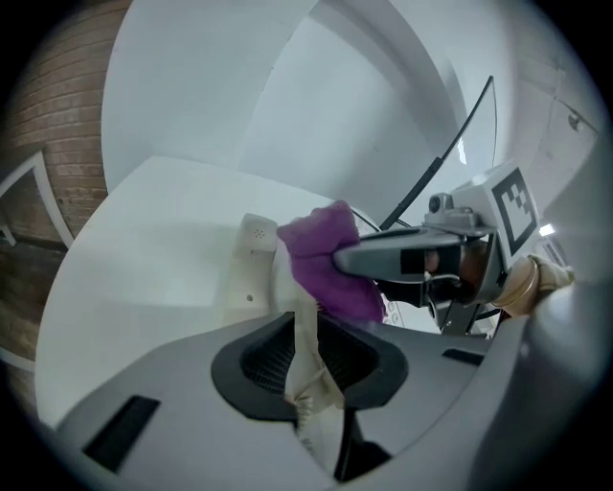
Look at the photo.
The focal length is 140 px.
Q: How far would I have to move to get from the spot at 328,261 to the spot at pixel 347,282 in a straight line? (in m)
A: 0.027 m
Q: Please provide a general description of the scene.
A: The image is a wide-angle view over a white table, with a pale handset lying on its surface and a purple item near the centre. A grey gripper device bearing a black-and-white square marker reaches in from the right, while the camera's own gripper occupies the lower edge. A brown, horizontally lined wall is visible on the left, and pale surfaces fill the background.
Q: is the spot at pixel 255,197 nearer to camera compared to the spot at pixel 347,282
Reply YES or NO.
A: NO
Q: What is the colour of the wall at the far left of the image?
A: Brown
Q: Is the spot at pixel 386,135 nearer the camera than the spot at 328,261, or is it the reverse?
A: the spot at 328,261
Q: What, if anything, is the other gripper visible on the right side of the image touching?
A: A soft-looking purple object
